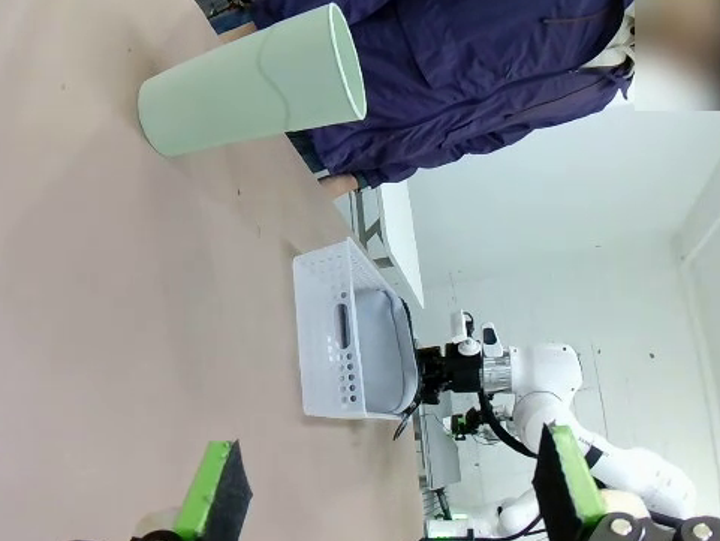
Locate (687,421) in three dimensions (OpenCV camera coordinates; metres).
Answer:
(2.077, 0.943, 2.903)

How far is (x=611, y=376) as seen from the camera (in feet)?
10.533

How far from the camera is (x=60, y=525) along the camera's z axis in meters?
0.233

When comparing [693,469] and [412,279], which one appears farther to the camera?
[693,469]

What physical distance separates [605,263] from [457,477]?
1.922 m

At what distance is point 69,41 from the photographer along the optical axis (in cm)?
30.1

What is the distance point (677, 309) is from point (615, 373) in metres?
0.628

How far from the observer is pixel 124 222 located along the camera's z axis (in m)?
0.345

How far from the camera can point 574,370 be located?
2.910ft

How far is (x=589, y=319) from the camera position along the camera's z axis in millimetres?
3413

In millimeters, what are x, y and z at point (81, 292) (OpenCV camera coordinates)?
(-165, 13, 292)

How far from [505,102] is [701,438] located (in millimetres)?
3068

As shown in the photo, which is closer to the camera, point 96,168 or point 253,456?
point 96,168

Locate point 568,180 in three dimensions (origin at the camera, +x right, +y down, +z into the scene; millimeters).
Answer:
(1244, -540, 3057)

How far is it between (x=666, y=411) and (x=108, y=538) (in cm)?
351.4

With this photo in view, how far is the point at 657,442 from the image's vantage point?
2.926 metres

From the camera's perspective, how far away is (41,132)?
0.889 ft

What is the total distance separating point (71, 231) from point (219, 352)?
186mm

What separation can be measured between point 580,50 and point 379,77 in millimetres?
311

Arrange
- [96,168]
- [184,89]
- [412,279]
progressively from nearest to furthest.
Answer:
[96,168]
[184,89]
[412,279]

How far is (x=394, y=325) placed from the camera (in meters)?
0.801

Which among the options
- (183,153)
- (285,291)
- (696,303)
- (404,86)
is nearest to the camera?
(183,153)

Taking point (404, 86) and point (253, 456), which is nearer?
point (253, 456)
